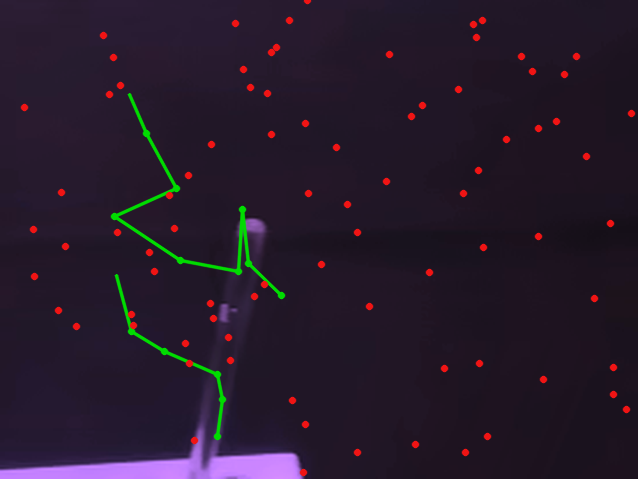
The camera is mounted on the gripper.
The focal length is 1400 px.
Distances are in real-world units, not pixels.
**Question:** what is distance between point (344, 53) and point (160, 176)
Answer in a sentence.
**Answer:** The actual distance between point (344, 53) and point (160, 176) is close to 0.199 metres.

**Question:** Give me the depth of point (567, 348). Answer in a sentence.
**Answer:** The camera sees point (567, 348) at a depth of 0.773 metres.

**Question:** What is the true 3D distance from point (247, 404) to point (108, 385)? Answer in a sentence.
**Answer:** Point (247, 404) and point (108, 385) are 0.071 metres apart.

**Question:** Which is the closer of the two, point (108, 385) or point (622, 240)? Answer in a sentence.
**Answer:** In the comparison between point (108, 385) and point (622, 240), the closer to the camera is point (108, 385).

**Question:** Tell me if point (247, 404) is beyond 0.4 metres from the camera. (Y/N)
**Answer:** Y

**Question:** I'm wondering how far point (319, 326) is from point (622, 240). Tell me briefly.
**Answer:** Straight-line distance, point (622, 240) to point (319, 326): 0.203 metres.

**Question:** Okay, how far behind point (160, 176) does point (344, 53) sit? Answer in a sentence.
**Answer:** Depth-wise, point (344, 53) exceeds point (160, 176) by 0.136 metres.

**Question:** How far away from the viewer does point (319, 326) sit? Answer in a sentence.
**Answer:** The distance between the lens and point (319, 326) is 0.766 metres.

